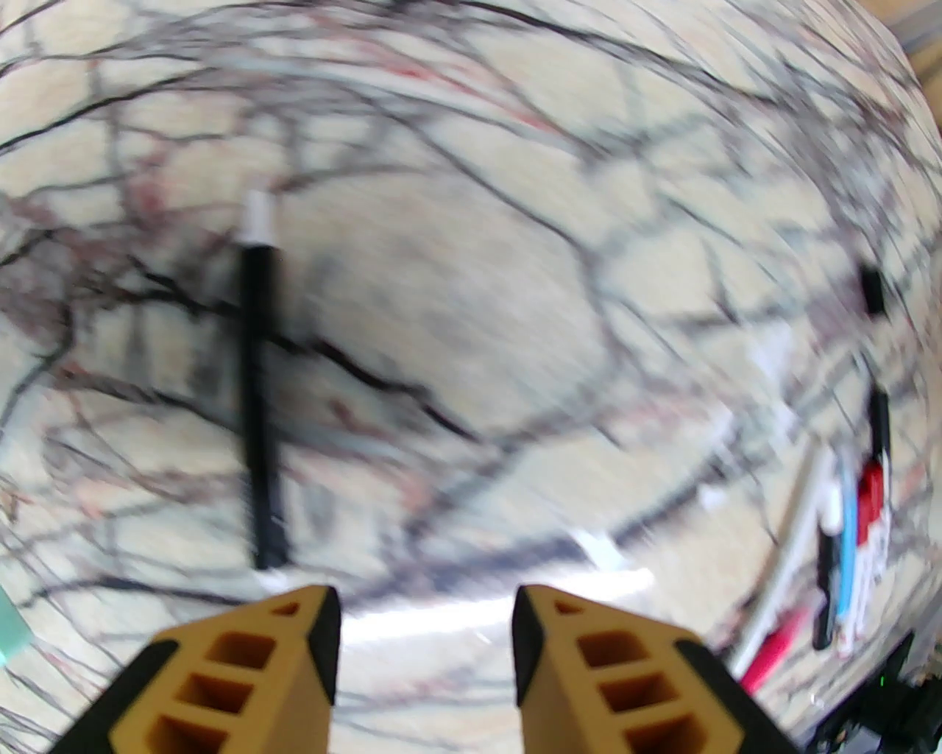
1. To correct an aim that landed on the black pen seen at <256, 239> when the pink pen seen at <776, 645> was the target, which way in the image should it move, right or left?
right
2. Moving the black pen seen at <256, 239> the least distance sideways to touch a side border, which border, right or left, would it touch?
left
